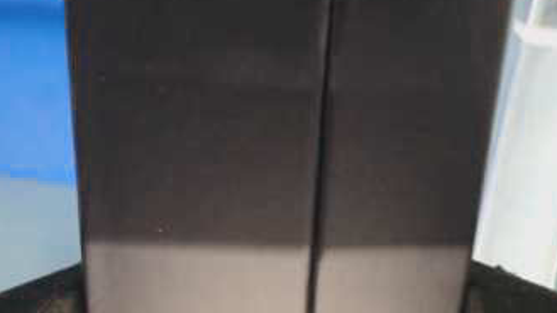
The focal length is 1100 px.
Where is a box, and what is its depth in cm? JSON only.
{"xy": [281, 151], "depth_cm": 11.8}
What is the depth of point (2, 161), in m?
0.430
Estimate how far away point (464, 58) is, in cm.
11.3
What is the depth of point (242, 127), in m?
0.116
